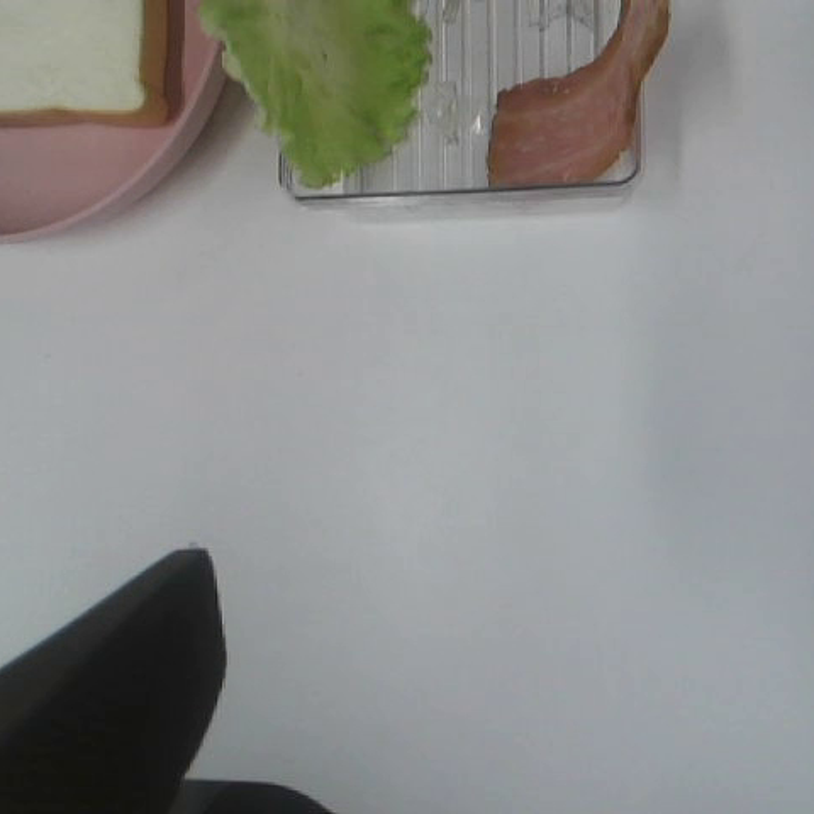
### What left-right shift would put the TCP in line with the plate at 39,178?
left 19.9 centimetres

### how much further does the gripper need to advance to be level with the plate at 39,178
28.0 centimetres

